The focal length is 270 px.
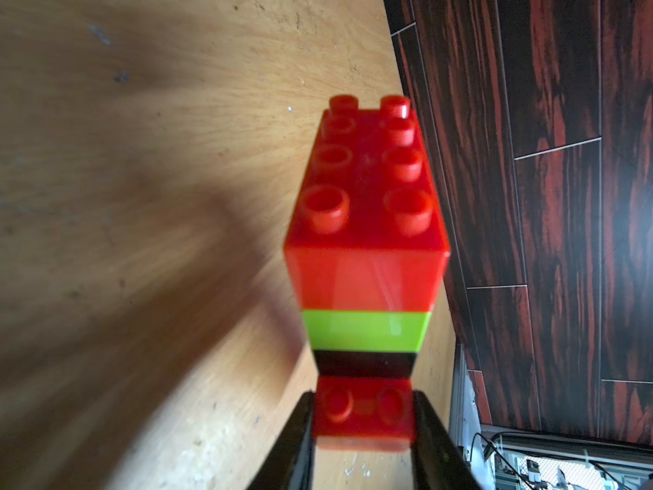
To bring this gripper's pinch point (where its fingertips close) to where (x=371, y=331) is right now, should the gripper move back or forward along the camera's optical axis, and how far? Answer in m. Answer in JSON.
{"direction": "back", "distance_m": 0.021}

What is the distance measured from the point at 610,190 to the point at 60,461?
0.595 metres

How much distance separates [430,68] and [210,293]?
1.551 feet

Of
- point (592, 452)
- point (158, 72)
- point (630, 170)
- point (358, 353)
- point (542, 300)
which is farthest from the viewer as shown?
point (592, 452)

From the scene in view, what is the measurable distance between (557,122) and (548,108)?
23 millimetres

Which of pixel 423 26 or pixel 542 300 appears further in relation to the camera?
pixel 542 300

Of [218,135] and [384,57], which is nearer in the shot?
[218,135]

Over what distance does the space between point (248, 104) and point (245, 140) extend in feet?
0.064

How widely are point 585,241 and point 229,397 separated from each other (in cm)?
56.1

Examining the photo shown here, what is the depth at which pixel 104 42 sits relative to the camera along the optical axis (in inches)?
3.69

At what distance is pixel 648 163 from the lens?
1.120 feet

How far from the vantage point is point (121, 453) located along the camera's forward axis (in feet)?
0.274

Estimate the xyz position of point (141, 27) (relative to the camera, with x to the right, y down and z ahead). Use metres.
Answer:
(-0.064, -0.071, 0.104)

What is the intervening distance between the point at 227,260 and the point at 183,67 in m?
0.073

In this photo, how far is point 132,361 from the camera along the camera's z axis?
0.089 metres

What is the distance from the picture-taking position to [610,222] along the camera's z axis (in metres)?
0.387

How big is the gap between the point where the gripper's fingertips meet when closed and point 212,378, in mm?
55

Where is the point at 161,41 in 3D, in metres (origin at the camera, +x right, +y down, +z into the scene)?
(-0.060, -0.070, 0.109)

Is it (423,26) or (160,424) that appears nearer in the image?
(160,424)

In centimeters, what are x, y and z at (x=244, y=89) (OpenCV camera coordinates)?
(-4.0, -7.2, 14.2)

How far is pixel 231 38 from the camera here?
13.9 cm

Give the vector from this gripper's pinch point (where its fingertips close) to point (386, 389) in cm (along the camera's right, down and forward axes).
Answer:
(0.9, -0.7, -0.6)

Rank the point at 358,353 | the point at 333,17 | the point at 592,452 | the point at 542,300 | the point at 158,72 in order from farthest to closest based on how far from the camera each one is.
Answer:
the point at 592,452 → the point at 542,300 → the point at 333,17 → the point at 158,72 → the point at 358,353

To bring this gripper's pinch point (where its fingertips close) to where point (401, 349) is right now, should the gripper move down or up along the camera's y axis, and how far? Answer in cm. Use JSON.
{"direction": "up", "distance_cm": 2.2}

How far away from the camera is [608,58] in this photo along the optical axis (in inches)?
12.82

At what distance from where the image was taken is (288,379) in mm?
142

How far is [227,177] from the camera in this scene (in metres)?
0.127
